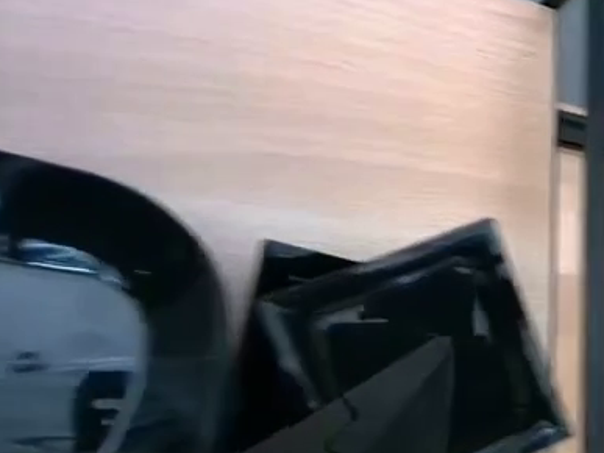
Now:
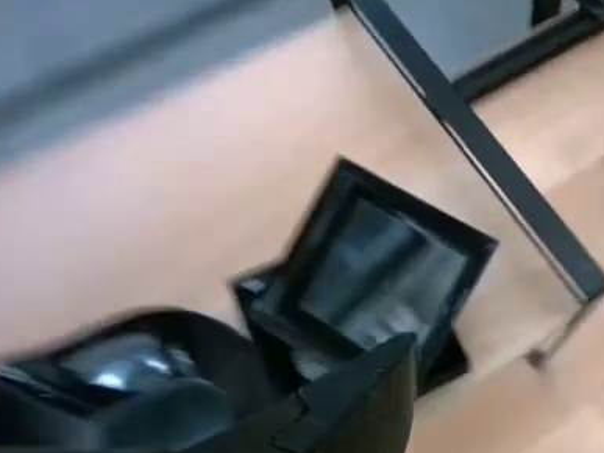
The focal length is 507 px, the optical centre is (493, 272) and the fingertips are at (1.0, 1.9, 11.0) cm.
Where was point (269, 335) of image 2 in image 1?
[267, 342]
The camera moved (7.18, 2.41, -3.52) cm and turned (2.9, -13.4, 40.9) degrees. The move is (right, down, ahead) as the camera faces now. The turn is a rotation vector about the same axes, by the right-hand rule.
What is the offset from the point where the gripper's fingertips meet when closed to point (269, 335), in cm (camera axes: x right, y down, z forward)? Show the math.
Same point in image 1: (267, 342)
Lens distortion: small
Corrected for the turn = (267, 342) rotated by (-2.9, 13.4, -40.9) degrees = (489, 448)
Parallax in x = 489 − 269 = 220 px
Pixels from centre = 489 − 493 = -4 px
Depth = (focal length × move right − pixels from centre × move ahead) ÷ parallax = (507 × 7.18 − (-4) × (-3.52)) ÷ 220 = (3640.26 − 14.08) ÷ 220 = 3626.18 ÷ 220 = 16.5 cm
Right of the camera = (x − centre x) × depth ÷ focal length = (269 − 493) × 16.5 ÷ 507 = -7.3 cm
Down from the camera = (y − centre y) × depth ÷ focal length = (335 − 272) × 16.5 ÷ 507 = 2.1 cm
Offset = (right, down, depth) − fingertips = (-7.3, 2.1, 16.5) − (1.0, 1.9, 11.0) = (-8.3, 0.2, 5.5) cm
Between the fingers? no
